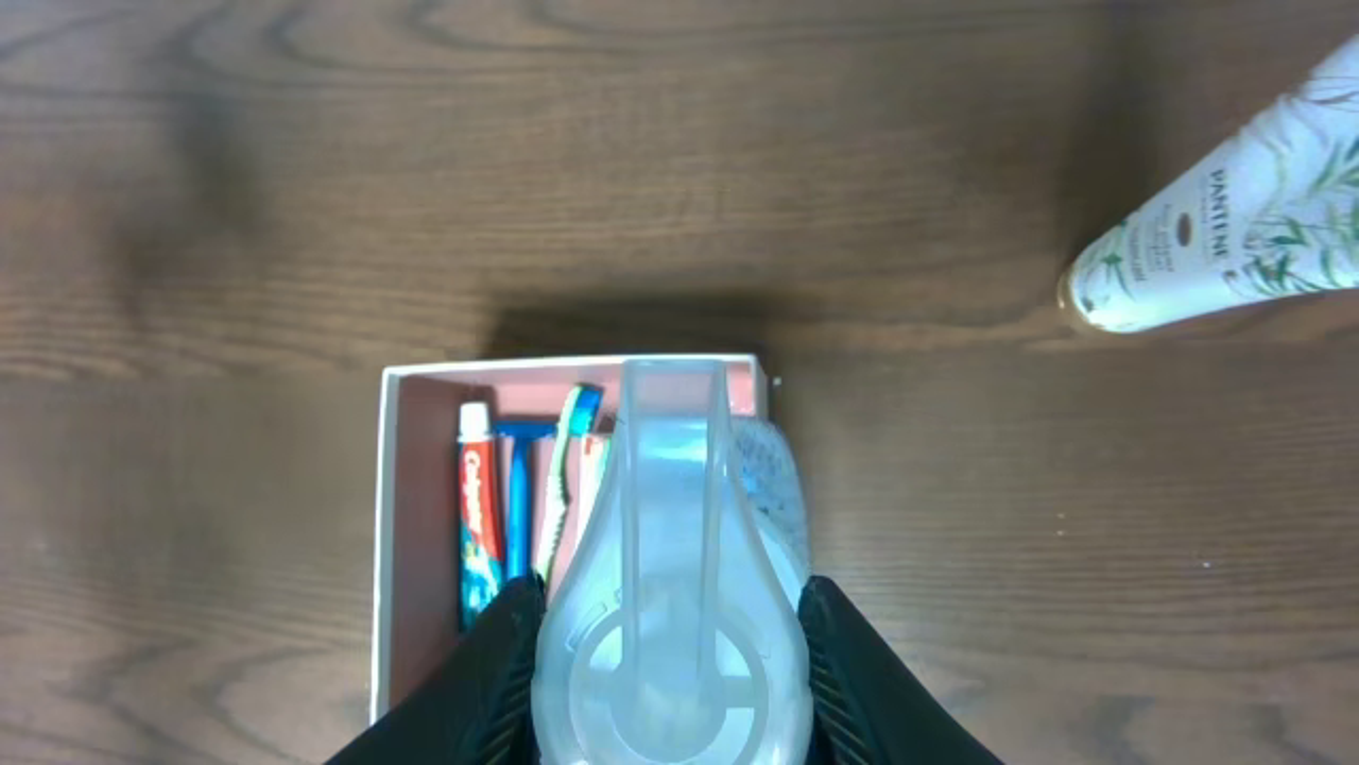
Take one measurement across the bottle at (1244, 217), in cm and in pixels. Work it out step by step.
True size ≈ 5.8 cm
Edges: (1201, 162), (1304, 293)
Size in the image = √((1304 − 1201)² + (293 − 162)²) = 167 px
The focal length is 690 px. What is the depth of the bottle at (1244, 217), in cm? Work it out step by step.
Depth = focal length × true size / size in the image = 690 × 5.8 / 167 = 24.0 cm
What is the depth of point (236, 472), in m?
0.47
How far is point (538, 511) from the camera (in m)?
0.42
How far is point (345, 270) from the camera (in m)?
0.47
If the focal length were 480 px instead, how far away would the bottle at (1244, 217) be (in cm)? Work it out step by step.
Depth = focal length × true size / size in the image = 480 × 5.8 / 167 = 16.7 cm
